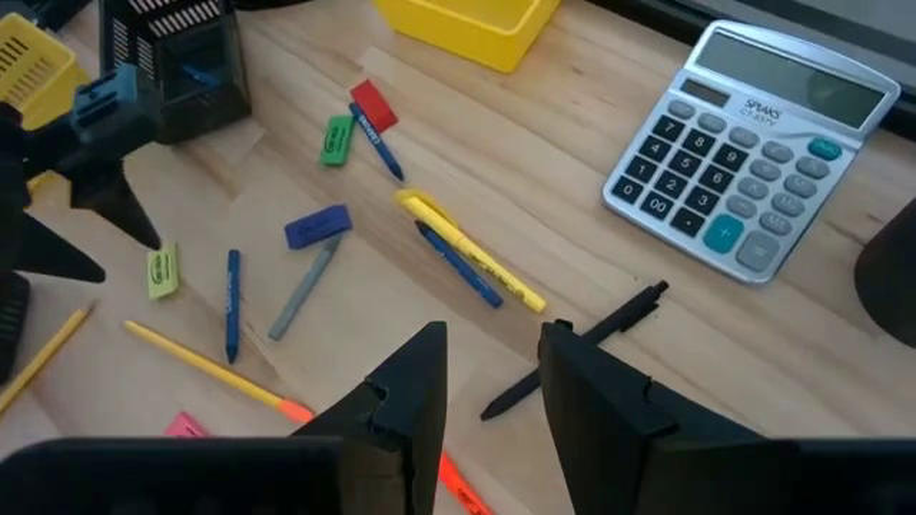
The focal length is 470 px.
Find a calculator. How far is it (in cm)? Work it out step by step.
Location: (767, 113)
Edges: (679, 247), (814, 45)
Span in the image = sqrt((814 - 679)^2 + (247 - 45)^2) = 243 px
Physical span ≈ 15.1 cm
Distance from the camera = focal length * physical span / span in the image = 470 * 15.1 / 243 = 29.2 cm
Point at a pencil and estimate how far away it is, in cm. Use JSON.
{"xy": [78, 316], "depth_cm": 36.6}
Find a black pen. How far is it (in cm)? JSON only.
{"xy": [640, 305], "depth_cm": 29.5}
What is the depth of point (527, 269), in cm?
32.2
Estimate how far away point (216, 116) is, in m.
0.394
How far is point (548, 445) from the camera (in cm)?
28.3
